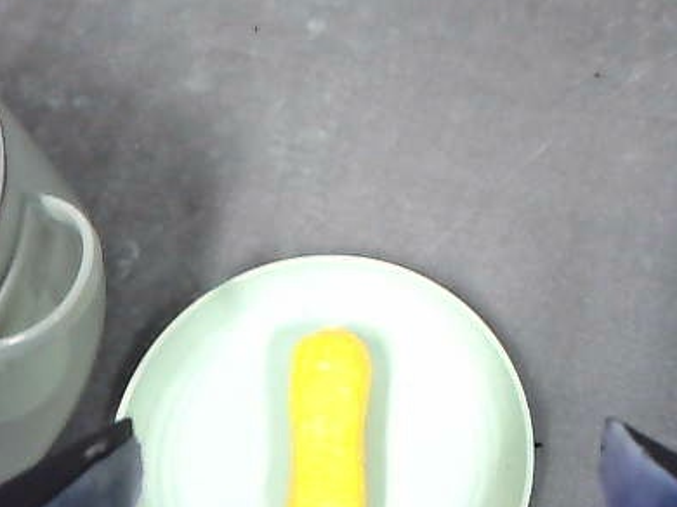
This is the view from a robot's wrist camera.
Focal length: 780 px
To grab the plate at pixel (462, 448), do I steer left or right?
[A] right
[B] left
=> [A]
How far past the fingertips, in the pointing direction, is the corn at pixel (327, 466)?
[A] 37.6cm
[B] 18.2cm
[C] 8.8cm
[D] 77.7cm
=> [B]
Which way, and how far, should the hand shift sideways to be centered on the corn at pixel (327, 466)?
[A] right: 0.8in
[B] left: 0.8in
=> [B]
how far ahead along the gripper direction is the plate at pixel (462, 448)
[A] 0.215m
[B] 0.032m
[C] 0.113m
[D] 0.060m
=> [A]
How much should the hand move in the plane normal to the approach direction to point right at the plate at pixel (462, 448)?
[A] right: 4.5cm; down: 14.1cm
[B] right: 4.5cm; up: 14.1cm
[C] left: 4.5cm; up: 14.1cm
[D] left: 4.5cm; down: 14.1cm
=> [A]
